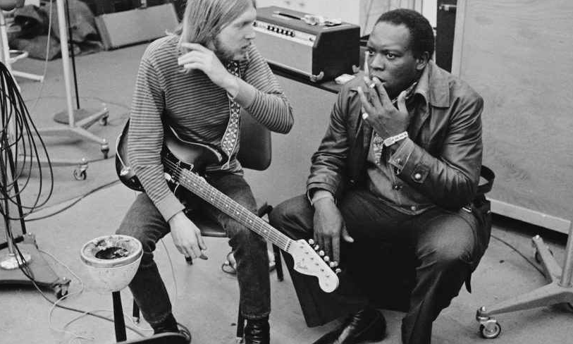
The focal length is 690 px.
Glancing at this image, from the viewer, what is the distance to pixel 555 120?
273 centimetres

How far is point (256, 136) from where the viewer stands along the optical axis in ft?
7.77

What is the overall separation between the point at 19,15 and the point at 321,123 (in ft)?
12.1

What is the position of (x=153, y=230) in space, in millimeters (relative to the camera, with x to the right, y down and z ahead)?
(-410, 181, 2105)

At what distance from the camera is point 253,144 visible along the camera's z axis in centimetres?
238

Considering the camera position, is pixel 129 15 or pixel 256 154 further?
pixel 129 15

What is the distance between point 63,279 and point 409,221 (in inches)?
51.0

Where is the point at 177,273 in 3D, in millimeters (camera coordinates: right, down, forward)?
(-429, 400, 2705)

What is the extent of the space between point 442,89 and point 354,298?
729 mm

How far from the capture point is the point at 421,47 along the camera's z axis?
6.88 ft

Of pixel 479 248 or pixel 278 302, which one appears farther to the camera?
pixel 278 302

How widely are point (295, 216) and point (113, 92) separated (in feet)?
9.44

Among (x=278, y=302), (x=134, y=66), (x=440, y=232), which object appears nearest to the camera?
(x=440, y=232)

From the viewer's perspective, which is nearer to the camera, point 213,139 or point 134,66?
point 213,139

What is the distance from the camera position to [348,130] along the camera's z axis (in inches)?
89.5

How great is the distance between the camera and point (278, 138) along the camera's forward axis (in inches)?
116

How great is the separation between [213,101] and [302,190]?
0.83m

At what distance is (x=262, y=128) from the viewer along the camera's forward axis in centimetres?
236

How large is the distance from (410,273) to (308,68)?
0.91 meters

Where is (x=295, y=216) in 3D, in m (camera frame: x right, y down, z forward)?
(0.03, 0.14, 2.24)

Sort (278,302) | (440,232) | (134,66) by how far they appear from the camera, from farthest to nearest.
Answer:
(134,66) > (278,302) > (440,232)

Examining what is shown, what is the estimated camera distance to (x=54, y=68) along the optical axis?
519 centimetres

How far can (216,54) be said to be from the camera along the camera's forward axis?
2.11m
